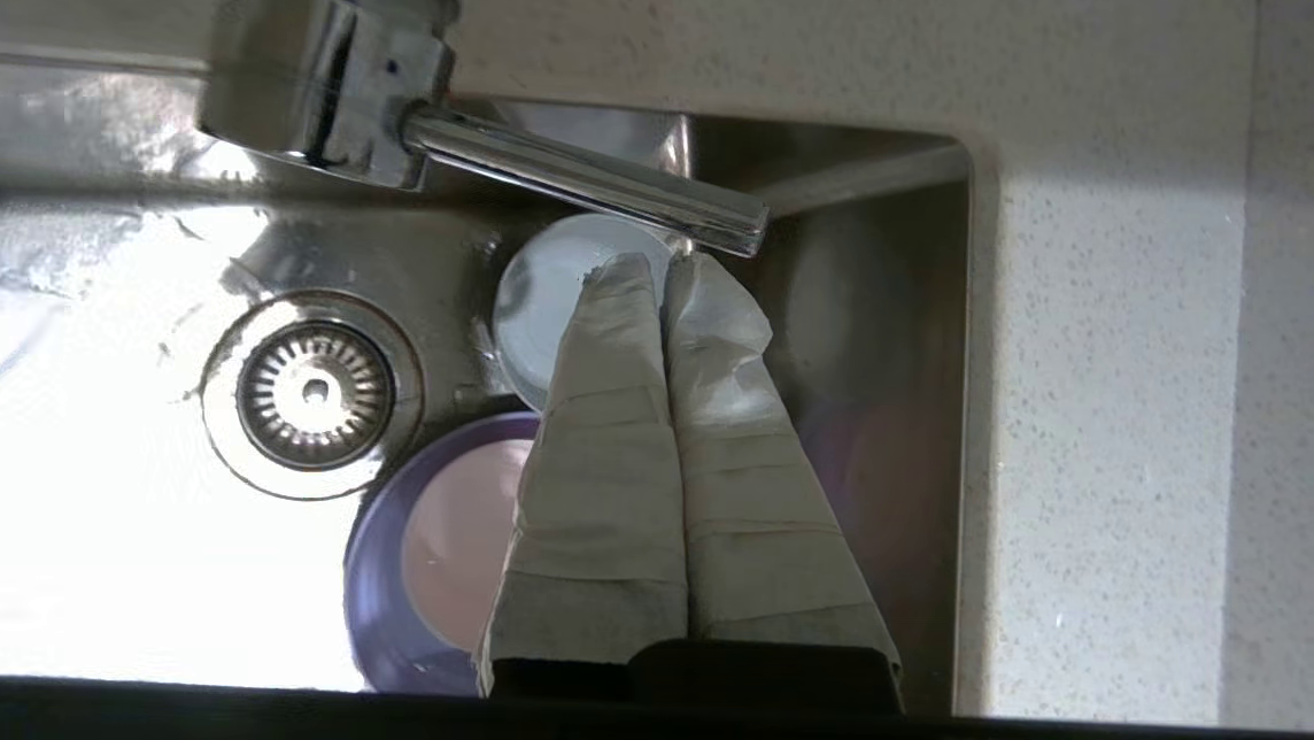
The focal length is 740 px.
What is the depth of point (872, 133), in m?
0.287
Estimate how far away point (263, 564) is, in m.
0.410
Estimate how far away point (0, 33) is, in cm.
17.7
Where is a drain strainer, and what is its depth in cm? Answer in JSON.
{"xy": [310, 393], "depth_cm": 41.2}
